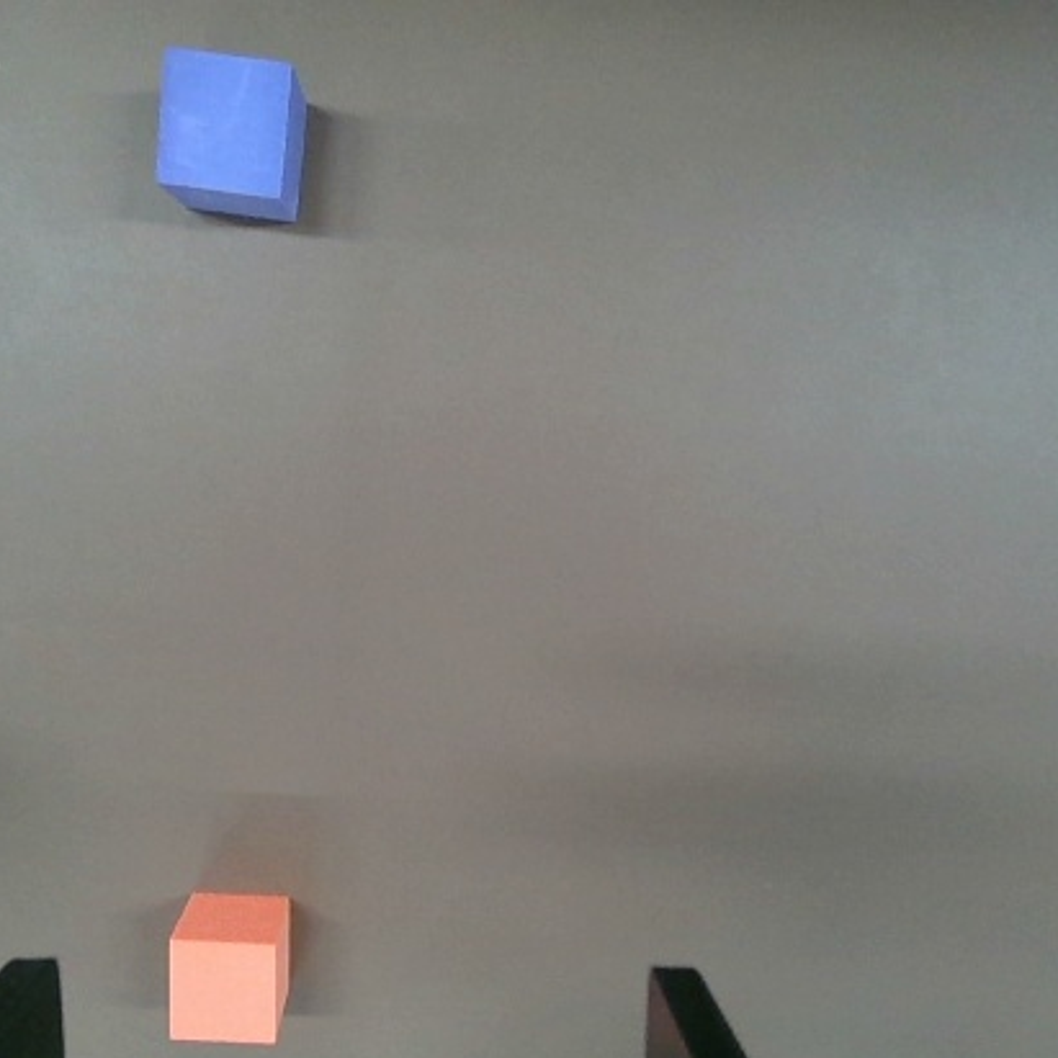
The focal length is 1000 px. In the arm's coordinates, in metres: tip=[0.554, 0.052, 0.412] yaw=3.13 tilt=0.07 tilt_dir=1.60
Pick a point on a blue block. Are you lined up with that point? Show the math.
Blue block: pixel (230, 109)
Spot straight below the gripper: (400, 592)
Error right in the image: about -0.075 m
Error up in the image: about 0.240 m
Image right, in the arm's axes = (cos(yaw), sin(yaw)) = (cos(3.13), sin(3.13)) = (-1.000, 0.012)
Image up, in the arm's axes = (-sin(yaw), cos(yaw)) = (-0.012, -1.000)
Move = error right * image right + error up * image up = -0.075 * (-1.000, 0.012) + 0.240 * (-0.012, -1.000) = (0.072, -0.241) m
Goal = tip + move = (0.554, 0.052) + (0.072, -0.241) = (0.626, -0.189) m
Length of the move = sqrt(0.072^2 + (-0.241)^2) = 0.252 m
Lined up (within 0.02 m)? 0.252 >= 0.02, so no
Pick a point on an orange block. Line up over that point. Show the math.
Orange block: pixel (230, 940)
Spot straight below the gripper: (400, 592)
Error right in the image: about -0.098 m
Error up in the image: about -0.190 m
Image right, in the arm's axes = (cos(yaw), sin(yaw)) = (cos(3.13), sin(3.13)) = (-1.000, 0.012)
Image up, in the arm's axes = (-sin(yaw), cos(yaw)) = (-0.012, -1.000)
Move = error right * image right + error up * image up = -0.098 * (-1.000, 0.012) + (-0.190) * (-0.012, -1.000) = (0.100, 0.189) m
Goal = tip + move = (0.554, 0.052) + (0.100, 0.189) = (0.654, 0.241) m
Length of the move = sqrt(0.100^2 + 0.189^2) = 0.214 m
Already lined up (within 0.02 m)? 0.214 >= 0.02, so no
